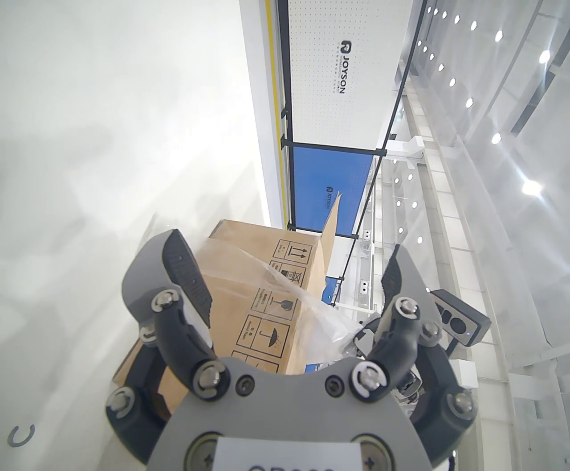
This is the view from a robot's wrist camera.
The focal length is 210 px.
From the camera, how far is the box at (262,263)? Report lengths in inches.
About 10.9 inches.
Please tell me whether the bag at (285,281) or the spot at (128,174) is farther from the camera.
The bag at (285,281).
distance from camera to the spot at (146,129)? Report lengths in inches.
About 7.4 inches.
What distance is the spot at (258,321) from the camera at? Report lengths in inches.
About 8.9 inches.
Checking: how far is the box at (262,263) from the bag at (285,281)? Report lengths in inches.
About 1.6 inches.
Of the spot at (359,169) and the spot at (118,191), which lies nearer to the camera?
The spot at (118,191).
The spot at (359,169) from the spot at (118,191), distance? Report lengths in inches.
About 103.6 inches.
